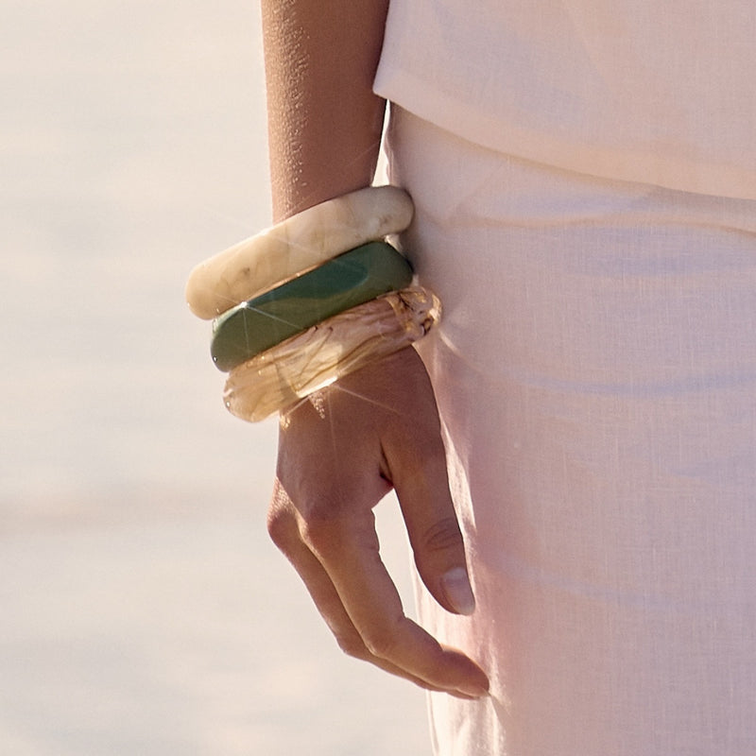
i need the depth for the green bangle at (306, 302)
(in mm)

798 mm

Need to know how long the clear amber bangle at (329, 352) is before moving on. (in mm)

84 mm

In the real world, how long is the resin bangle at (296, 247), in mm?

87 mm

